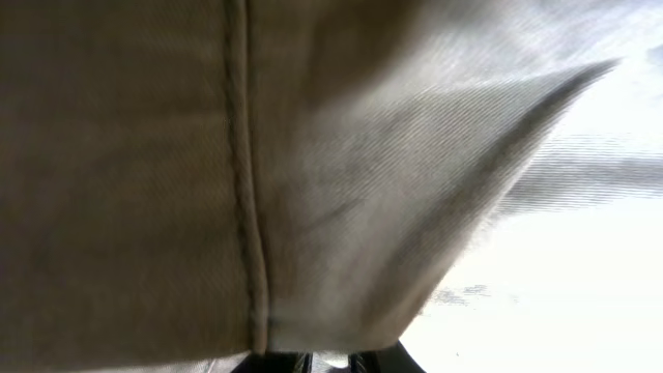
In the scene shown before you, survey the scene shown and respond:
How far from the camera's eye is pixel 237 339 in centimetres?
9.7

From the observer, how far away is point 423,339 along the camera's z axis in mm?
126
